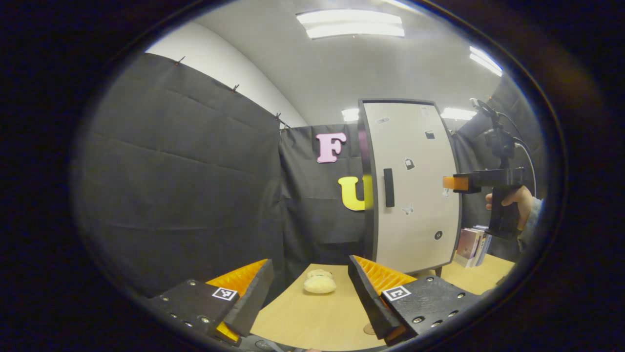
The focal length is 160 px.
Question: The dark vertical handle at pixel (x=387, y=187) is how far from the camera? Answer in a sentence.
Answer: It's 49.2 cm away.

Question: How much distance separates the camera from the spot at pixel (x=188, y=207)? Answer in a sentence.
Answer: The depth is 53.7 cm.

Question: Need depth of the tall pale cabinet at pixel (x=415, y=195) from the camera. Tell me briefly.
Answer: Around 46.5 cm.

